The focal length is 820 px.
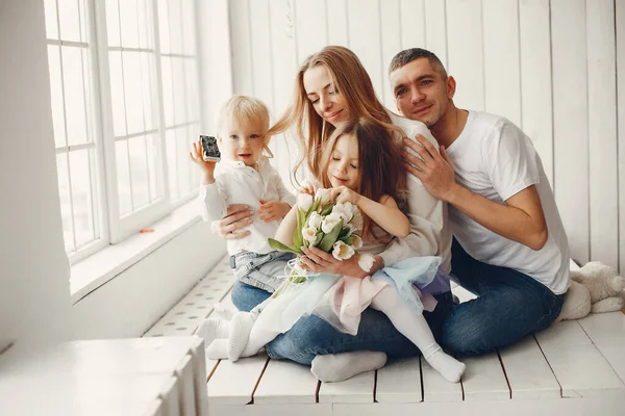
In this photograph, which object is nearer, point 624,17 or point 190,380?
point 190,380

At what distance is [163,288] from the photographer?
390cm

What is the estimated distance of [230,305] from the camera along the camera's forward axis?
3.77 m

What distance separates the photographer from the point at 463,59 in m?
5.24

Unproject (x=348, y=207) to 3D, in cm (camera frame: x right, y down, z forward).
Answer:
(12, 0, 263)

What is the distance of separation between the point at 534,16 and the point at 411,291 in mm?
3031

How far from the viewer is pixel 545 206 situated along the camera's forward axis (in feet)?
9.88

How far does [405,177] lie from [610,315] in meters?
1.05

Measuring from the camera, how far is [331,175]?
283 centimetres

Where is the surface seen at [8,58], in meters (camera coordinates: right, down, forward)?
(-0.85, -0.42, 2.30)

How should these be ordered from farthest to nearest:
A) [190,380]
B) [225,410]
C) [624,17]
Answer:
[624,17], [225,410], [190,380]

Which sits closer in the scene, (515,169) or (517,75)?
(515,169)

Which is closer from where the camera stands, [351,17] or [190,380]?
[190,380]

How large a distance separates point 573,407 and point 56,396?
154cm

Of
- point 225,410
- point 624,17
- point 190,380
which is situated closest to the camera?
point 190,380

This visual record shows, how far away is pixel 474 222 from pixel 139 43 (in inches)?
83.6

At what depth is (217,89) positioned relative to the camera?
18.1 ft

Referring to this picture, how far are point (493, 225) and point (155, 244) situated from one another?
171 centimetres

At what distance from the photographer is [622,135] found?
5027 millimetres

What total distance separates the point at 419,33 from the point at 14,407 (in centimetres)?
401

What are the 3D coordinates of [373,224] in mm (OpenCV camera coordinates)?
(212, 56, 2865)

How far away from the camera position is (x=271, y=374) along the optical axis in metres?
2.78

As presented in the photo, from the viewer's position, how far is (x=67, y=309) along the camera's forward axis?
2.64m
